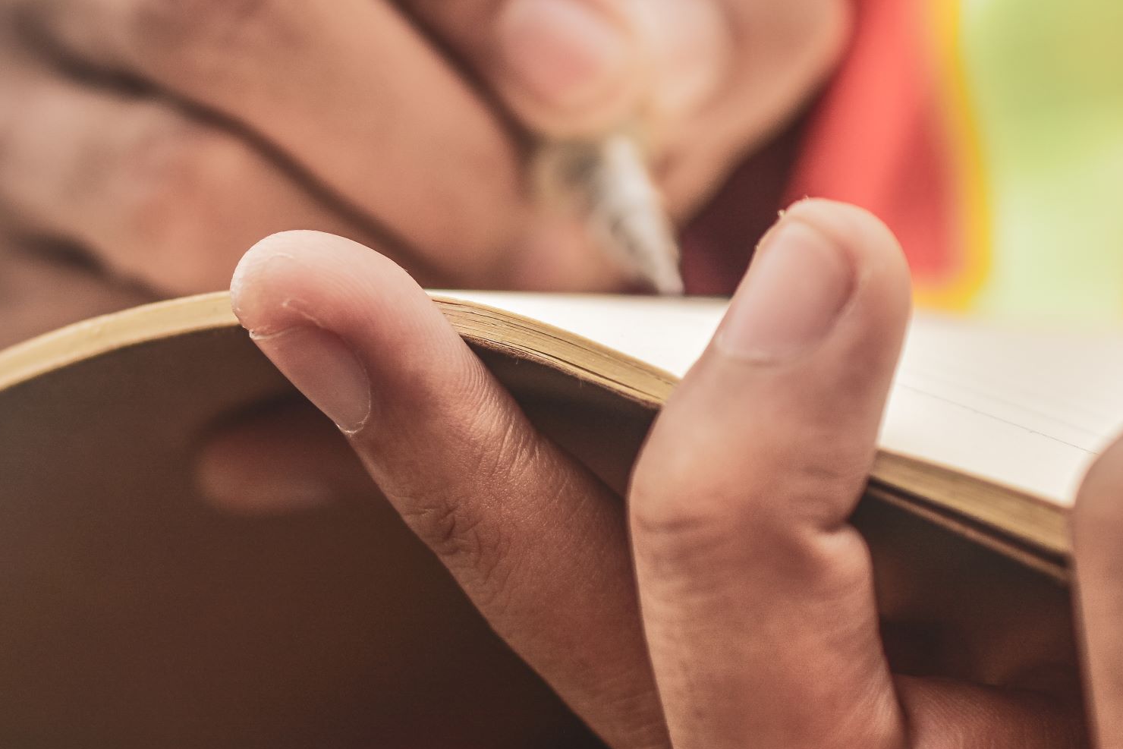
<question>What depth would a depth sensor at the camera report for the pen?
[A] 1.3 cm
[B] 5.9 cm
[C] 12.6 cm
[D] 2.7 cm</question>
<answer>[C]</answer>
